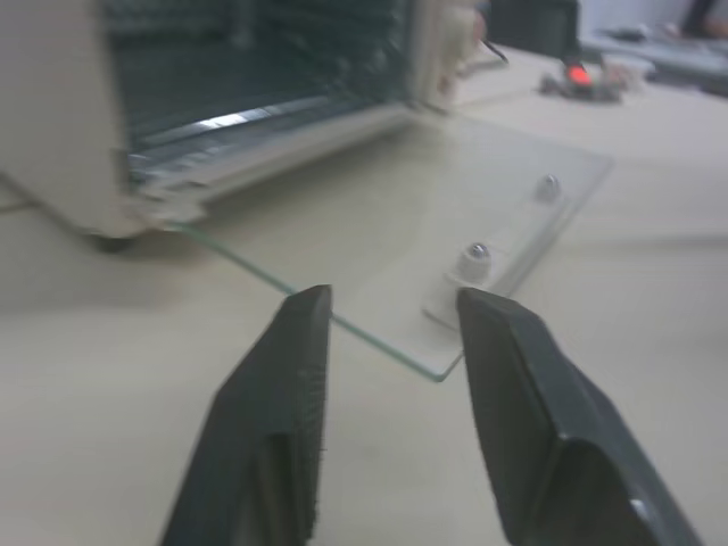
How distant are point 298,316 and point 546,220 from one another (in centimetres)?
22.5

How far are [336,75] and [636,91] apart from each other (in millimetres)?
395

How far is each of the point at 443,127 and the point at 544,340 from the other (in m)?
0.341

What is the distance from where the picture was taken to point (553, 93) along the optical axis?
506 millimetres

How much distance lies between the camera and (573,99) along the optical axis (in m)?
0.495

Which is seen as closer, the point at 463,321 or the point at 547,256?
the point at 463,321

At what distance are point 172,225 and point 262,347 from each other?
0.144 m

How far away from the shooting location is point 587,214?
0.908ft

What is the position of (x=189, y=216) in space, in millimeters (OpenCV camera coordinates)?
(-76, -25, 195)

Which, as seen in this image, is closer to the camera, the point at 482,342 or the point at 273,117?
the point at 482,342

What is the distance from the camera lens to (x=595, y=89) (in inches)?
20.57

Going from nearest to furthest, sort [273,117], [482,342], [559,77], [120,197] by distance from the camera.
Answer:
1. [482,342]
2. [120,197]
3. [273,117]
4. [559,77]

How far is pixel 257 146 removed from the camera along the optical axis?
0.768 ft

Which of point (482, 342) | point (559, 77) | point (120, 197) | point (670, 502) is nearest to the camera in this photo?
point (670, 502)

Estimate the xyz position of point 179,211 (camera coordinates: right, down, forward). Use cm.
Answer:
(-8.0, -2.8, 19.4)

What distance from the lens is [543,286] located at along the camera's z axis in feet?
0.710

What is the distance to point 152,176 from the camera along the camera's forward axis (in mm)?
199

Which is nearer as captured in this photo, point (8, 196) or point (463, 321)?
point (463, 321)

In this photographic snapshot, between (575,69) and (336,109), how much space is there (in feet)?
1.386

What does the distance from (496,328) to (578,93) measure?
54.2 centimetres

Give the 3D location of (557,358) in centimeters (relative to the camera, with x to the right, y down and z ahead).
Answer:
(2.9, 1.2, 6.6)

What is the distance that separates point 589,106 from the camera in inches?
18.87

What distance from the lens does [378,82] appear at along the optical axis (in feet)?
1.168
